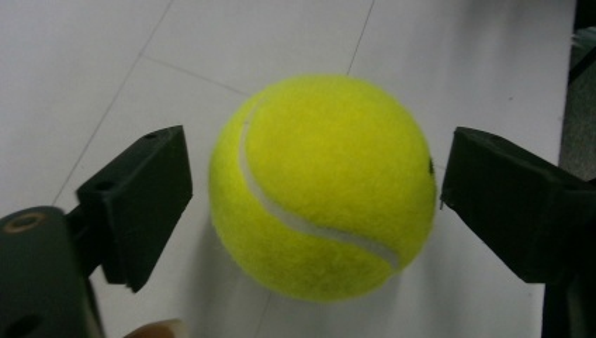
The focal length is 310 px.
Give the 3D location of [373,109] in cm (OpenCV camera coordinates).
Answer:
(1.8, -1.5, 7.4)

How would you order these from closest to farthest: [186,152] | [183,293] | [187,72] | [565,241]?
[565,241]
[186,152]
[183,293]
[187,72]

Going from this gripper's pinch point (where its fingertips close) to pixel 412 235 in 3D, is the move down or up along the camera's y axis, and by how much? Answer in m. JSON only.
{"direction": "down", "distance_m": 0.021}

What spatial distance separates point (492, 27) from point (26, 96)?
0.230 meters

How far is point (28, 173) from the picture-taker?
4.75 inches

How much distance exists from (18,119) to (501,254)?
18.0cm

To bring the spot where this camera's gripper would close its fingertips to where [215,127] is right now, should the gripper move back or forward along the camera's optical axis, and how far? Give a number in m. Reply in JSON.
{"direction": "forward", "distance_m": 0.027}

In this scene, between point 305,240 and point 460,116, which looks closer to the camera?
point 305,240

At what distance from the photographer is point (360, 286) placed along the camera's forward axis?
7.3 centimetres

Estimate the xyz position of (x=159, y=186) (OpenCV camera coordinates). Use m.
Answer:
(-0.037, 0.005, 0.080)

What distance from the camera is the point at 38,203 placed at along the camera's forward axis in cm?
11.8

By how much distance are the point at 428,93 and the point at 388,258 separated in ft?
0.349

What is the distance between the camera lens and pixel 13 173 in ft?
0.394

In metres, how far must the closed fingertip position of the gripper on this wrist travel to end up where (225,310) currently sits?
0.067

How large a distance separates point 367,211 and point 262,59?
0.347 ft

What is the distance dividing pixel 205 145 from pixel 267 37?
6.3 centimetres

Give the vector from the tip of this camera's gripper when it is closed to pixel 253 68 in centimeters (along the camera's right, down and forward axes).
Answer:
(-2.6, -4.3, 3.6)

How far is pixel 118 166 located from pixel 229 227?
0.101 feet

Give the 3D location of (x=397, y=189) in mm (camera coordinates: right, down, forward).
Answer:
(22, 5, 69)

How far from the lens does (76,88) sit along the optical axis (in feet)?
0.434

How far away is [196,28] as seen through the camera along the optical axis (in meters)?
0.146

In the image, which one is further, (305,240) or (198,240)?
(198,240)

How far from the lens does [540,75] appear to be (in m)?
0.159

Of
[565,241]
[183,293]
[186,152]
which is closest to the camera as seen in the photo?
[565,241]

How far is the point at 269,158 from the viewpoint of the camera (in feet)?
0.226

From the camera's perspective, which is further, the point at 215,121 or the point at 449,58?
the point at 449,58

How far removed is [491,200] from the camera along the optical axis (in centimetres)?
8.0
